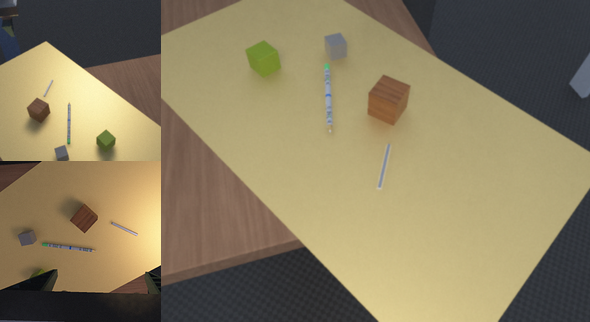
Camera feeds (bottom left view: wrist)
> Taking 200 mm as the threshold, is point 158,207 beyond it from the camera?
yes
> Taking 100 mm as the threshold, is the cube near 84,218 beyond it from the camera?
yes
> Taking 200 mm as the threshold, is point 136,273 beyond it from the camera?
yes
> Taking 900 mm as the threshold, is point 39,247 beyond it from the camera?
no
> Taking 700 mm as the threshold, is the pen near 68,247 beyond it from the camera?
no
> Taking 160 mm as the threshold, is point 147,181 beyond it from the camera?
yes
